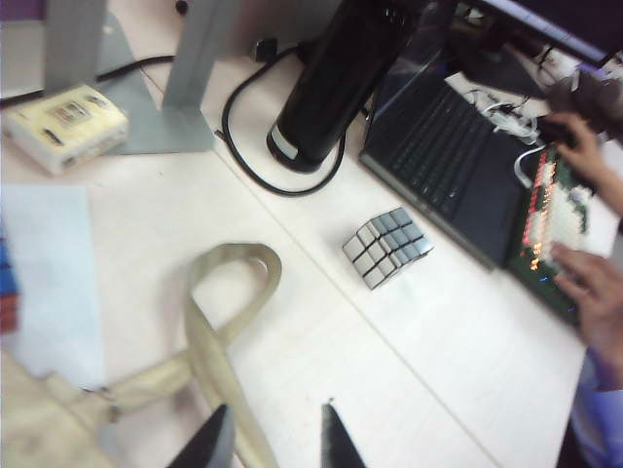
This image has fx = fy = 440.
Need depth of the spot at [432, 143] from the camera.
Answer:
68.1 cm.
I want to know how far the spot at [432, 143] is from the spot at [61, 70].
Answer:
49.7 cm.
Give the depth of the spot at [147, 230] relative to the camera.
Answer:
38.0 cm.
